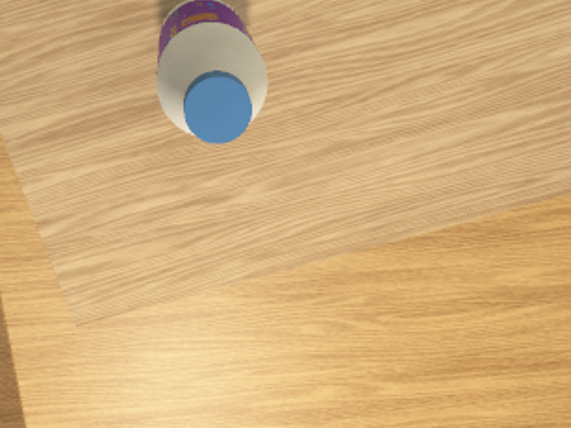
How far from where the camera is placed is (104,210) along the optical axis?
56.0 cm

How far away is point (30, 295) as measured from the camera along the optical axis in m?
0.58

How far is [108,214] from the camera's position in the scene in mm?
561

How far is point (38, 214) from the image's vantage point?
55.5cm

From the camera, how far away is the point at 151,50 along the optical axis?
52.6 centimetres

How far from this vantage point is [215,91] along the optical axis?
36.4cm

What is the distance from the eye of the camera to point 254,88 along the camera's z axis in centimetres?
40.0

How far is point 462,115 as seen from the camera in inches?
22.42

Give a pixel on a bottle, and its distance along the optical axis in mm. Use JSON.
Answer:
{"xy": [212, 71], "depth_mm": 373}
